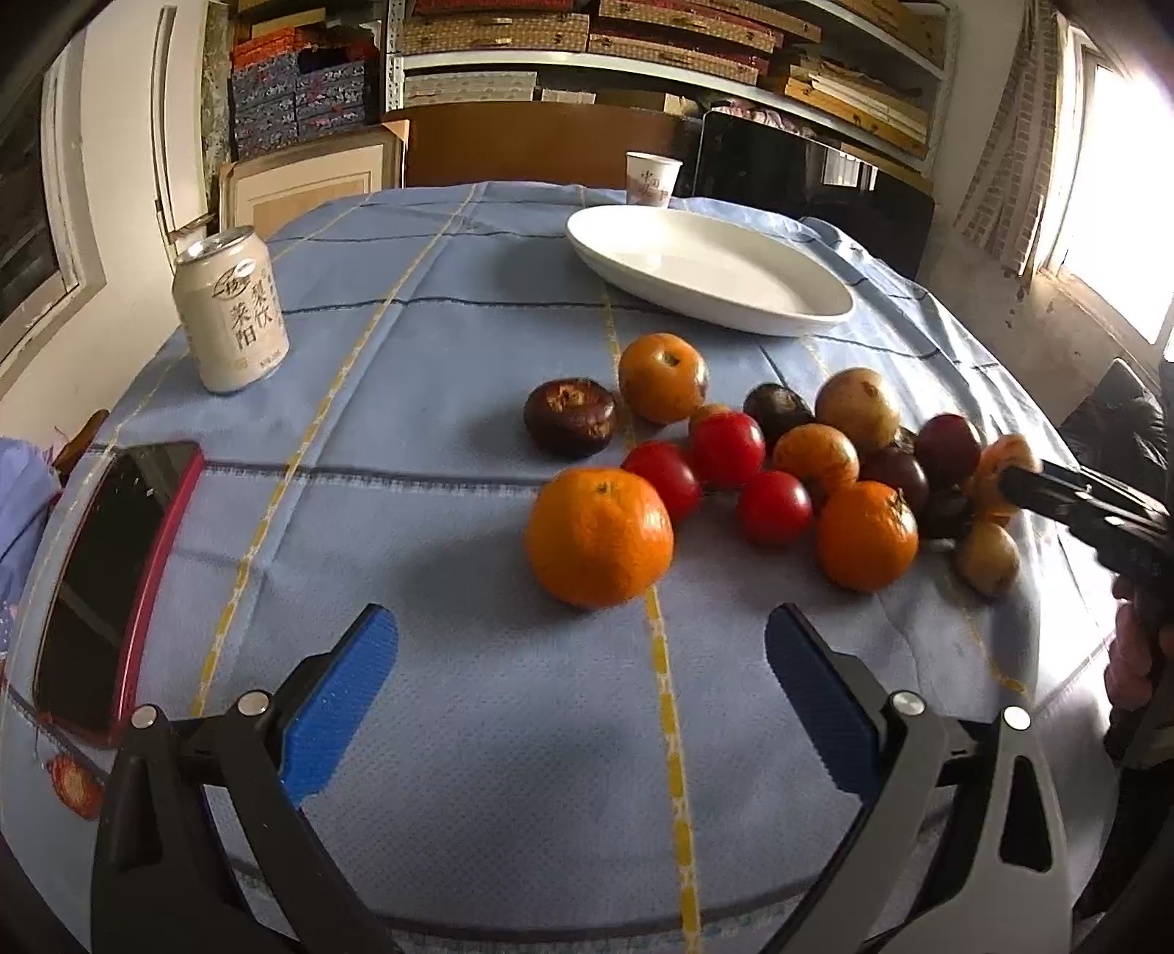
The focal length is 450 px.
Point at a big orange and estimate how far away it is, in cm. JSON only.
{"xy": [599, 536], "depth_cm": 12.8}
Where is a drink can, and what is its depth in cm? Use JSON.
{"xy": [232, 309], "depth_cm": 17.6}
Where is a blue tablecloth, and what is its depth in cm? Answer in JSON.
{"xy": [456, 382], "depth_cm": 22.7}
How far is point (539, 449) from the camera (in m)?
0.198
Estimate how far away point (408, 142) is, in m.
0.952
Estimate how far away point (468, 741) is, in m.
0.112
